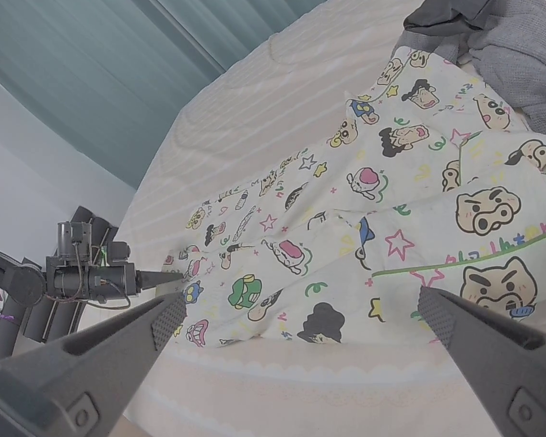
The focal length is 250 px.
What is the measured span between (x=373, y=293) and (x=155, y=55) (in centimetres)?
179.9

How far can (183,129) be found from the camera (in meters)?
1.09

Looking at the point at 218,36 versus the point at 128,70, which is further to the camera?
the point at 128,70

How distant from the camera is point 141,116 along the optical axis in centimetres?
172.8

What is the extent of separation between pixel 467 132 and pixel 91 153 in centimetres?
272.7

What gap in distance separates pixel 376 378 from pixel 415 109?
293mm

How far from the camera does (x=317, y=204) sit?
0.31 metres

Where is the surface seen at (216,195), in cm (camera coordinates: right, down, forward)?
(-12.0, -4.6, 52.0)

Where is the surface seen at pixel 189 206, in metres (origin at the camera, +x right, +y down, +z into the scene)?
(-0.201, -0.024, 0.586)

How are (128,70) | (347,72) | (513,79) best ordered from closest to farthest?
1. (513,79)
2. (347,72)
3. (128,70)

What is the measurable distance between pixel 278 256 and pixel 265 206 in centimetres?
9.3

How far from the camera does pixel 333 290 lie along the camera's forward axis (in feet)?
0.74

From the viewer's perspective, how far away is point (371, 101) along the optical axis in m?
0.33

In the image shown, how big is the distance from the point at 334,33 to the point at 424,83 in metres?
0.46

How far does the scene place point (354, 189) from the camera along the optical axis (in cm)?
28.5

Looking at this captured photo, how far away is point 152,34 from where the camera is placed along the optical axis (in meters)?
1.21

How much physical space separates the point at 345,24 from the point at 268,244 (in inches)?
25.81

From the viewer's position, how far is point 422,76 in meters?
0.26

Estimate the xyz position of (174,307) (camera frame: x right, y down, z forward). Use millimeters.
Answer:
(-38, 35, 94)

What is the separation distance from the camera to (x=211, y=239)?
449mm

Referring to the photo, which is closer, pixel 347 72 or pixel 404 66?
pixel 404 66

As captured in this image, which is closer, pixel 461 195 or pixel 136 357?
pixel 136 357

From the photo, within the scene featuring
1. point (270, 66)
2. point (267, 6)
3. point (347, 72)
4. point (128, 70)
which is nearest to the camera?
point (347, 72)
